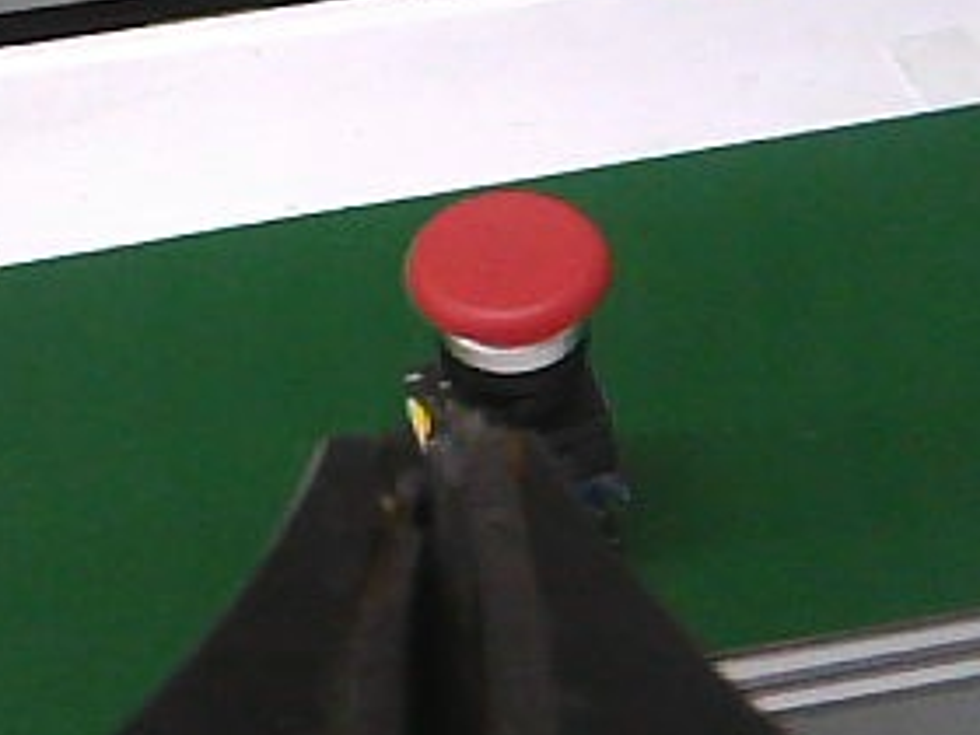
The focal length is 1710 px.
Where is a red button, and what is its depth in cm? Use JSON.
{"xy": [505, 267], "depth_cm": 32.7}
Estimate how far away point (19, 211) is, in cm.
56.4
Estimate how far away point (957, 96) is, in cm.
57.2
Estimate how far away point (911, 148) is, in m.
0.45
